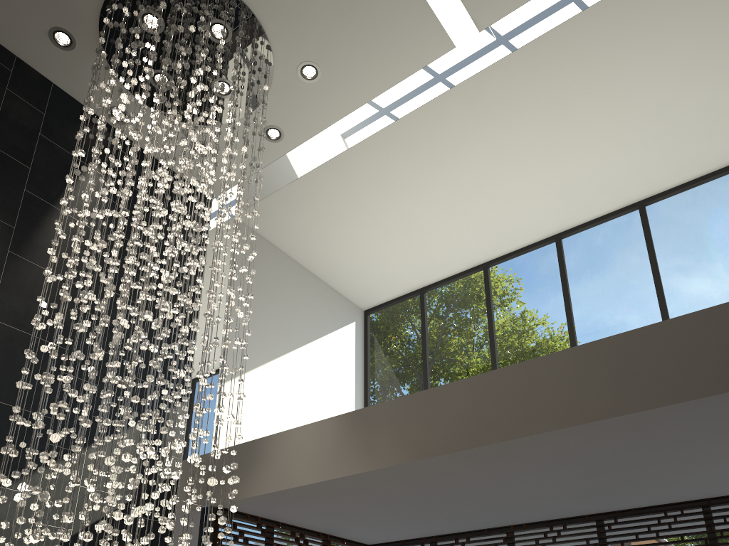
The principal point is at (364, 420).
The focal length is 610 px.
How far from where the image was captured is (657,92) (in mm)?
5089

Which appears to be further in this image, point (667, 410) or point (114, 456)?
point (114, 456)

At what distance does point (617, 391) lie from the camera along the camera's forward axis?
345cm

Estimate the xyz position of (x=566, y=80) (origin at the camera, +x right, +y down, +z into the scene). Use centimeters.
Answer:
(164, -276, 499)

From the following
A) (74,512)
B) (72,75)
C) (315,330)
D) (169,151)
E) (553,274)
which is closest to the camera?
(169,151)

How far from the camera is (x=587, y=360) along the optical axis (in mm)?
3612

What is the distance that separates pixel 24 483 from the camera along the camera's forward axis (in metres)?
3.27

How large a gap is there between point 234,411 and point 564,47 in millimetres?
4087

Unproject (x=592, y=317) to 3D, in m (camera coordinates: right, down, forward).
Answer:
(2.31, -1.04, 6.21)

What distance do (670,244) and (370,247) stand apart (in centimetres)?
308

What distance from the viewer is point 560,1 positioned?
439cm

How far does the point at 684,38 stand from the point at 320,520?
4.90 meters

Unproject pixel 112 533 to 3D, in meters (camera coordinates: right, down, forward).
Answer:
(-1.19, 0.53, 2.89)

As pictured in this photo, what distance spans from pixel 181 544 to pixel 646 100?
5.12m

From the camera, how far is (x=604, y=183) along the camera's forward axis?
19.8ft

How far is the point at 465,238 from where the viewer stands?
681 cm

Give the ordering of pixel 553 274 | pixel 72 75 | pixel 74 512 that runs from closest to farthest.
pixel 74 512 → pixel 72 75 → pixel 553 274

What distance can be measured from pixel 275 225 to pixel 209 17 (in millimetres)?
2394

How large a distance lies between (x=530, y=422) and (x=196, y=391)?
122 inches

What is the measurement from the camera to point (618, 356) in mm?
3508

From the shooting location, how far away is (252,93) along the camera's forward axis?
4.72 meters

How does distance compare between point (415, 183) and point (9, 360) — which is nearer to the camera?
point (9, 360)
